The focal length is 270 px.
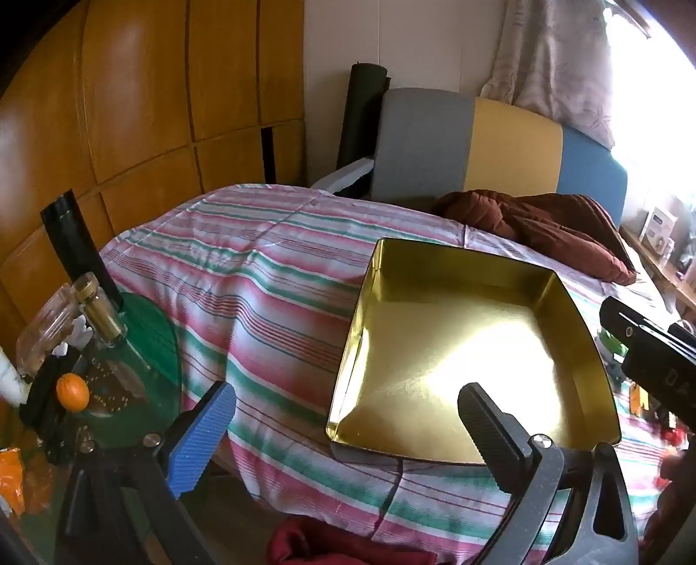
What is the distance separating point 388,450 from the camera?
0.197 metres

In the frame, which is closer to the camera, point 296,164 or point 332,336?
point 332,336

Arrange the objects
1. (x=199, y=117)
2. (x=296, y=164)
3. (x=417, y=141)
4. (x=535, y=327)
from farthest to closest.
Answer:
(x=296, y=164), (x=417, y=141), (x=199, y=117), (x=535, y=327)

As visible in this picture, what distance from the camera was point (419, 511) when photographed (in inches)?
6.06

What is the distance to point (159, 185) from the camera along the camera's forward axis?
638 millimetres

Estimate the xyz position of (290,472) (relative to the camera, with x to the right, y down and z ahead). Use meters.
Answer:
(-0.045, 0.138, 0.183)

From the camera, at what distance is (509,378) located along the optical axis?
0.789ft

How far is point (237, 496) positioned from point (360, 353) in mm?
186

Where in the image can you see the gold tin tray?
(361, 313)

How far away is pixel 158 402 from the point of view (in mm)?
219

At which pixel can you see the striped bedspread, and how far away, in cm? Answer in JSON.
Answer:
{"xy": [270, 278], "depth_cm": 37.3}

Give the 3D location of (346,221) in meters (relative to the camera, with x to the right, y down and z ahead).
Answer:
(0.002, -0.159, 0.503)

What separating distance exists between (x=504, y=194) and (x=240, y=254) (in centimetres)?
72.0

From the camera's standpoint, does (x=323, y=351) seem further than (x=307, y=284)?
No

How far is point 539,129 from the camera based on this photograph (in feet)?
2.106

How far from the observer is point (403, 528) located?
0.480ft

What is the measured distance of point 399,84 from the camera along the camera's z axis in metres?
0.930

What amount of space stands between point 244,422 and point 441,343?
0.218 m

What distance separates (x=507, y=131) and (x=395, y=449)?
3.538ft
